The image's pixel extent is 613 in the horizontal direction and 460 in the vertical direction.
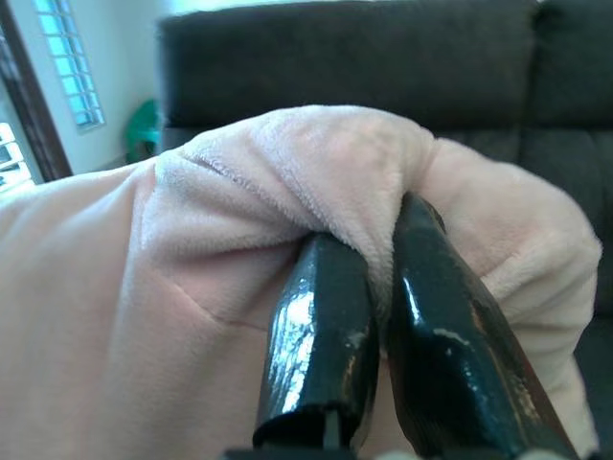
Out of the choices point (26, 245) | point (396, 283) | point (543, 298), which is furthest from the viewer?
point (26, 245)

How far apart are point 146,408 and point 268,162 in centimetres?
5.9

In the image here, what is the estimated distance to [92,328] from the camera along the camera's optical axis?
9.3cm

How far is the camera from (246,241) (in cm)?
8.3

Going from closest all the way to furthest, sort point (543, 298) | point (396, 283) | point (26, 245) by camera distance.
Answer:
point (396, 283)
point (543, 298)
point (26, 245)

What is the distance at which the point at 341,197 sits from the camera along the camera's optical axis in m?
0.07

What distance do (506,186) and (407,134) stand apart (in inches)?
1.12

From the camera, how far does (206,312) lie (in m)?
0.08

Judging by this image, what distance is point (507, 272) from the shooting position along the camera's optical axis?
84mm

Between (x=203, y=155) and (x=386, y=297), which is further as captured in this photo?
(x=203, y=155)

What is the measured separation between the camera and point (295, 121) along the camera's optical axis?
8.8cm

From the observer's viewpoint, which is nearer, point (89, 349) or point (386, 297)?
point (386, 297)

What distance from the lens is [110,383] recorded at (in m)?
0.08

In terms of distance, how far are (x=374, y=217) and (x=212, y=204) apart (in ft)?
0.12

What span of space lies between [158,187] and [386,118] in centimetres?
6.0

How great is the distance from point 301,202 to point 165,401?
0.05 metres

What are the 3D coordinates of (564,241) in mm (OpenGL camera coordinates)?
(59, -5, -85)

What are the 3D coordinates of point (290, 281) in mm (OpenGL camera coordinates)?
(-2, -11, -68)

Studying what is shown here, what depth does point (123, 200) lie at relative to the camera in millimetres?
114

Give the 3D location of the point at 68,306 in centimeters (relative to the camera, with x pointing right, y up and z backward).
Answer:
(-6.2, -2.3, -9.9)

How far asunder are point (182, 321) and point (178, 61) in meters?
0.75

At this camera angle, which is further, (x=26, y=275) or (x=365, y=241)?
(x=26, y=275)

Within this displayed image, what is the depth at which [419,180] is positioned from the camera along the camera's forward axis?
3.81 inches
